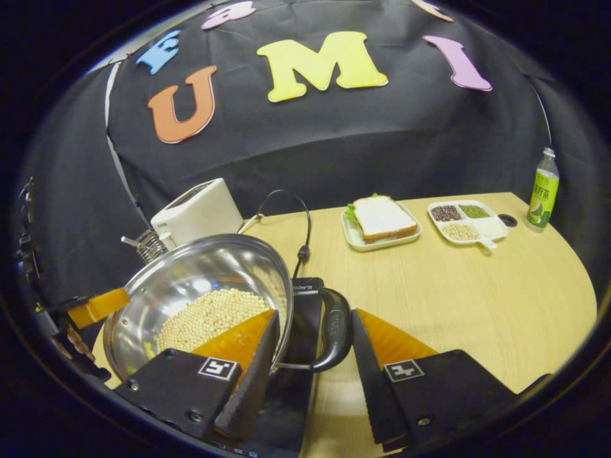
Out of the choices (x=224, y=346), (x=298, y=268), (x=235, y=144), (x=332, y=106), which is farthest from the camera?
(x=235, y=144)

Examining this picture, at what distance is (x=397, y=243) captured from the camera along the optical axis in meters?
0.347

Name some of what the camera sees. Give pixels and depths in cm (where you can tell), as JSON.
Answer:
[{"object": "black cord", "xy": [303, 254]}, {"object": "green bottle", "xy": [543, 191]}, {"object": "wooden table", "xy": [480, 287], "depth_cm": 21.0}, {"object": "black cooktop", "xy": [304, 305], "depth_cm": 22.1}, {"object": "sandwich", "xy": [382, 220], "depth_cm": 37.2}]

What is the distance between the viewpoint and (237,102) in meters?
0.495

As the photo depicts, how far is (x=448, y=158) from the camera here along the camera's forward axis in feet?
1.632

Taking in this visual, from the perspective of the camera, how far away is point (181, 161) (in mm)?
577

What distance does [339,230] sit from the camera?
436 mm

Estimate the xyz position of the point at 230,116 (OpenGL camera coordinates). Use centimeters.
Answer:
(-23.7, 39.7, -51.9)

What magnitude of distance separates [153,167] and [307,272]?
70.1 cm

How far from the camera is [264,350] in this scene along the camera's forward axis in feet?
0.293

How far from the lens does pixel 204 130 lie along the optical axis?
53.6 centimetres

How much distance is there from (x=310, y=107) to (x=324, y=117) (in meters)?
0.052

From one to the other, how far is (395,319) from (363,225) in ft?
0.678

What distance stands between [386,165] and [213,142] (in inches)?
21.52

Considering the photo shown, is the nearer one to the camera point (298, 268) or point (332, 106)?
point (298, 268)

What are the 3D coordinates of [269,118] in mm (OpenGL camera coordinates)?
(-111, 374, -524)

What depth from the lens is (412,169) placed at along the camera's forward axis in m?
0.547

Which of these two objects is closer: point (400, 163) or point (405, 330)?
point (405, 330)
